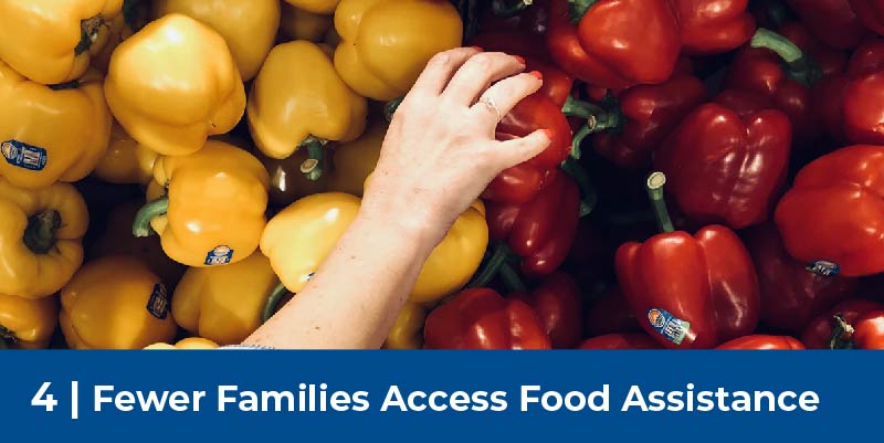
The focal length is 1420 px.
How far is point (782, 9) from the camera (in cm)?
108.2
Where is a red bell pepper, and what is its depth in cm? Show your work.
Position in the image: (688, 283)
Endpoints: (646, 241), (742, 334)
Span in the image = √((742 − 646)² + (334 − 241)²) = 134 px
Physical span ≈ 9.4 cm
Depth = focal length × physical span ÷ span in the image = 1420 × 9.4 ÷ 134 = 99.6 cm
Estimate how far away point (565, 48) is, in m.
1.00
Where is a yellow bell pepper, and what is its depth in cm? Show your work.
Position in the image: (175, 85)
Endpoints: (124, 41), (228, 132)
Span in the image = √((228 − 124)² + (132 − 41)²) = 138 px
Physical span ≈ 9.3 cm
Depth = focal length × physical span ÷ span in the image = 1420 × 9.3 ÷ 138 = 95.7 cm
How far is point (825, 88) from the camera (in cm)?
104.7
